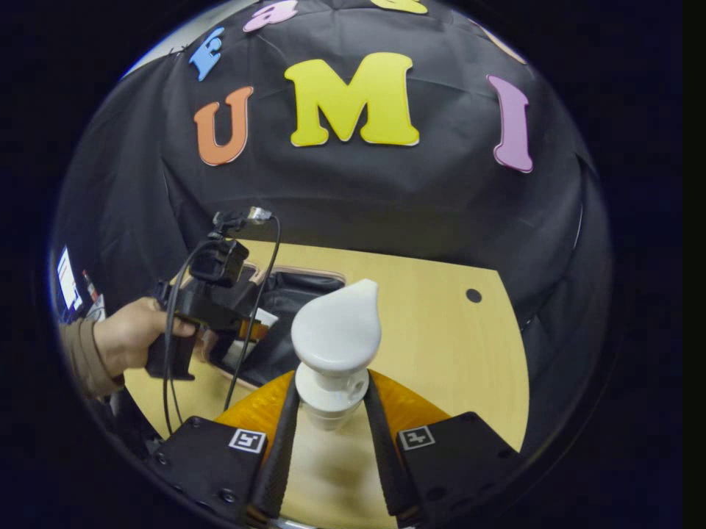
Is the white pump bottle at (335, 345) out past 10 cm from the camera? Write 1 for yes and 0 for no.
0
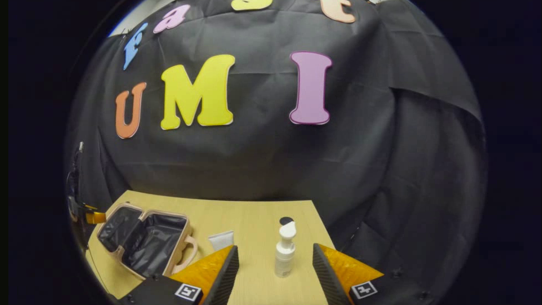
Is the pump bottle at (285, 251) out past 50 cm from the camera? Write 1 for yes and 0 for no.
0
